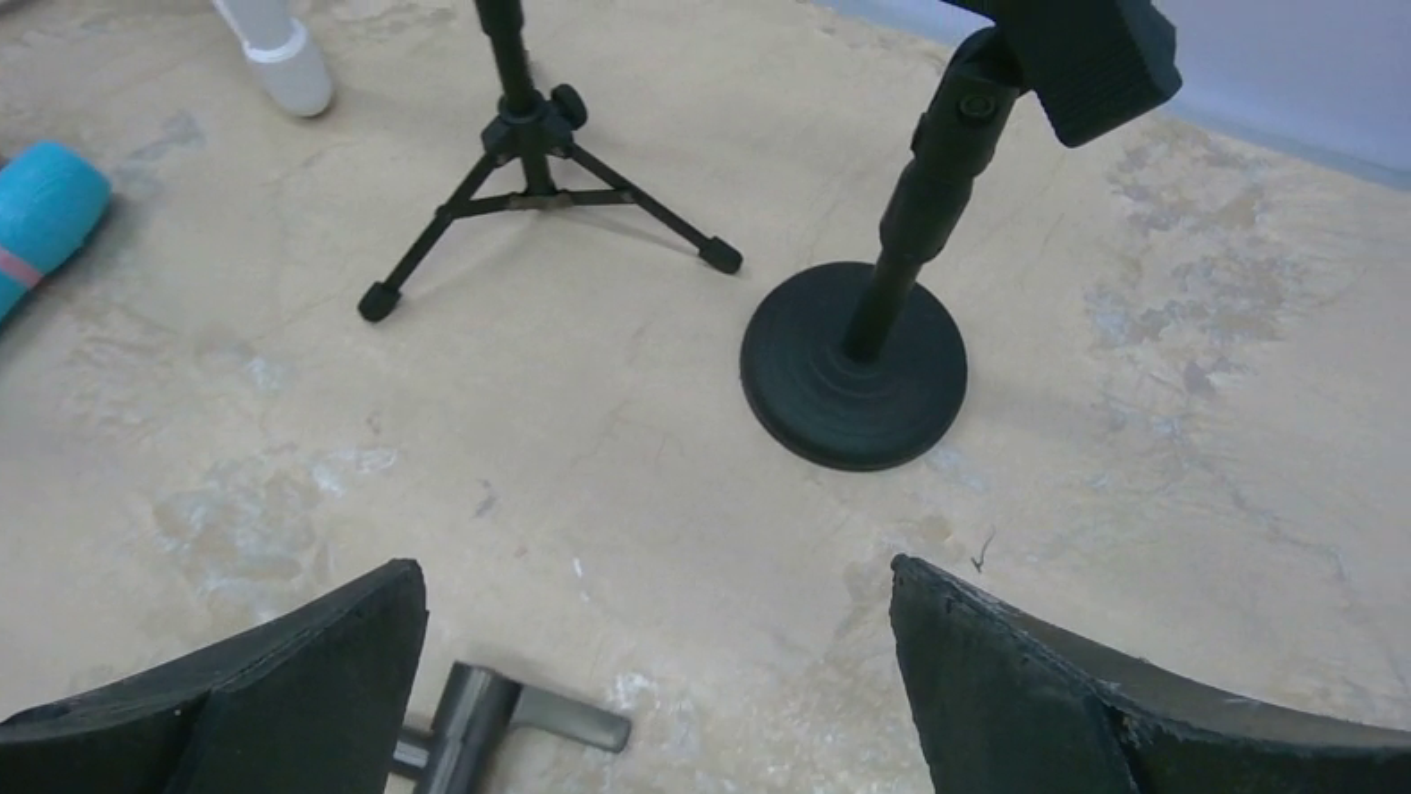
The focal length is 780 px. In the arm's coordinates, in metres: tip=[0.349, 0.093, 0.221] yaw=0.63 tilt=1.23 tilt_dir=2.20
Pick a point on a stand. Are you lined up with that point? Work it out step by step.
Stand: pixel (528, 133)
Going straight down, the gripper lands at: (668, 692)
Error right in the picture ≈ -0.063 m
Error up in the picture ≈ 0.239 m
Picture right, in the arm's axes = (cos(yaw), sin(yaw)) = (cos(0.63), sin(0.63)) = (0.808, 0.589)
Picture up, in the arm's axes = (-sin(yaw), cos(yaw)) = (-0.589, 0.808)
Move = error right · picture right + error up · picture up = -0.063 · (0.808, 0.589) + 0.239 · (-0.589, 0.808) = (-0.192, 0.156) m
Target = tip + move = (0.349, 0.093) + (-0.192, 0.156) = (0.157, 0.249) m
Length of the move = √((-0.192)² + 0.156²) = 0.247 m
Lined up (within 0.02 m)? 0.247 ≥ 0.02, so no
